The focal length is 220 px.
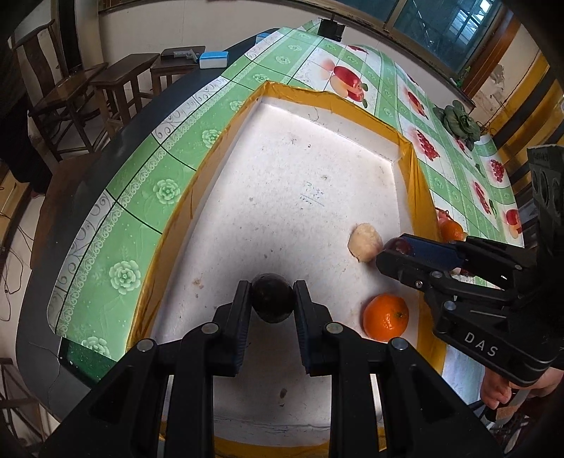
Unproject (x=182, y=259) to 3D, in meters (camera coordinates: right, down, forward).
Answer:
(-0.057, 0.018, 0.130)

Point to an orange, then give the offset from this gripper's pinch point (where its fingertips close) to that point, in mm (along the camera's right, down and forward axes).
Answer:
(386, 317), offset (78, 23, -8)

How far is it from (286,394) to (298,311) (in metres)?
0.072

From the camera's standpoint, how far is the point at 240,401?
104 mm

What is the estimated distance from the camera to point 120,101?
769 millimetres

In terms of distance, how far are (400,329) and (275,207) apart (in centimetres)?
13.1

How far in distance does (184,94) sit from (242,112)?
11.9 centimetres

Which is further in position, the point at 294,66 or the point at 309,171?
the point at 294,66

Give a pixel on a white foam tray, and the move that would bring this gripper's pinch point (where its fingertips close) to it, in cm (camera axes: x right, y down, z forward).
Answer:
(282, 169), offset (1.0, -8.8, 5.2)

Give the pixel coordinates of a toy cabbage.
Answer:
(458,119)

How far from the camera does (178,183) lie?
0.151 meters

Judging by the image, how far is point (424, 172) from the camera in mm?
259

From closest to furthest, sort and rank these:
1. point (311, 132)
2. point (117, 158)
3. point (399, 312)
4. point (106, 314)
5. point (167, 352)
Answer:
1. point (167, 352)
2. point (106, 314)
3. point (399, 312)
4. point (117, 158)
5. point (311, 132)

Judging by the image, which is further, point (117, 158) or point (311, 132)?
point (311, 132)

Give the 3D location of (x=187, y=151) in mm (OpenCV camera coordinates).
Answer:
(-69, -66, 161)

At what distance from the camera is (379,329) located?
4.83 inches

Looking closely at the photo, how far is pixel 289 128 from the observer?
0.208m

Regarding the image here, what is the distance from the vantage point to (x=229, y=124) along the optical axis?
5.58 inches

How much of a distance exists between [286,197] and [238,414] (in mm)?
163

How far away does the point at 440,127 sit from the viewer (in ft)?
1.311

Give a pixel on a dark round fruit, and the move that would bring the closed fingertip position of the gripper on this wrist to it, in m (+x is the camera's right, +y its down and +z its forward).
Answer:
(272,297), offset (0.001, -0.001, -0.024)

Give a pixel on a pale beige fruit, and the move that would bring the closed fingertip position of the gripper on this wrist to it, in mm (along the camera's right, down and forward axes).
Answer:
[365, 243], offset (74, -25, 28)
